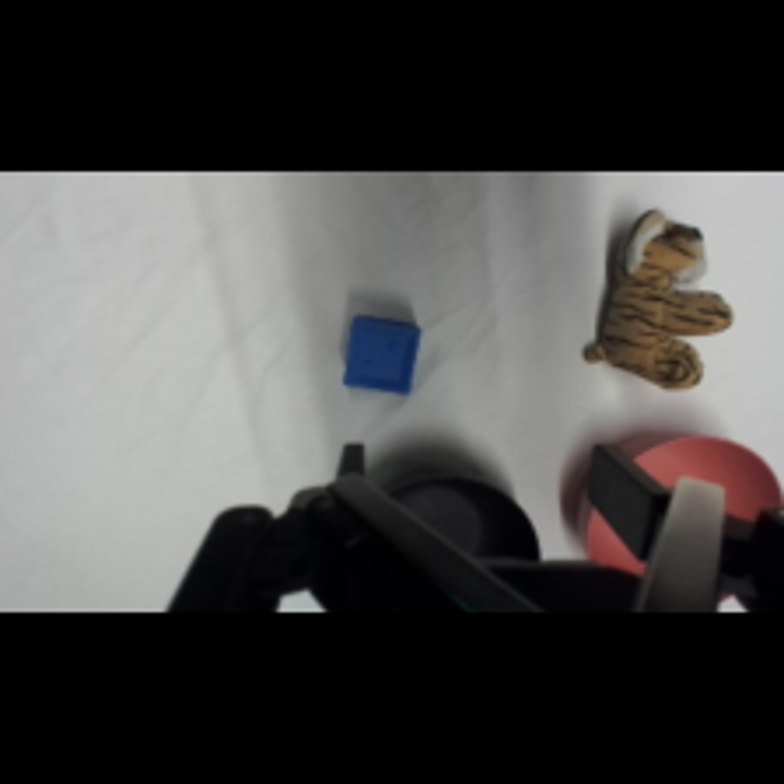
Question: To pick up the blue cube at column 383, row 355, how wide is it across?
Answer: About 5.5 cm.

